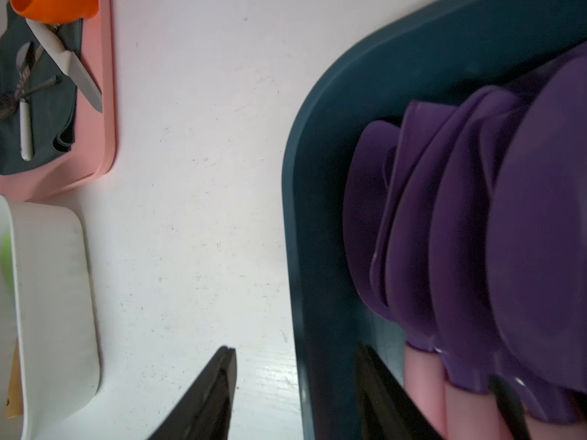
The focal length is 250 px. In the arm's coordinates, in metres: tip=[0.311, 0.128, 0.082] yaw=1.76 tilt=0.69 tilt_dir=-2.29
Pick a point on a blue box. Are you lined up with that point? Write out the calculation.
Blue box: pixel (320, 190)
Going straight down, the gripper lands at: (299, 352)
Gap right in the picture ≈ 0.001 m
Gap up in the picture ≈ 0.065 m
Picture right, in the arm's axes = (cos(yaw), sin(yaw)) = (cos(1.76), sin(1.76)) = (-0.188, 0.982)
Picture up, in the arm's axes = (-sin(yaw), cos(yaw)) = (-0.982, -0.188)
Move = gap right · picture right + gap up · picture up = 0.001 · (-0.188, 0.982) + 0.065 · (-0.982, -0.188) = (-0.064, -0.011) m
New position = tip + move = (0.311, 0.128) + (-0.064, -0.011) = (0.247, 0.117) m
Distance to move = √((-0.064)² + (-0.011)²) = 0.065 m
Lined up (within 0.02 m)? 0.065 ≥ 0.02, so no
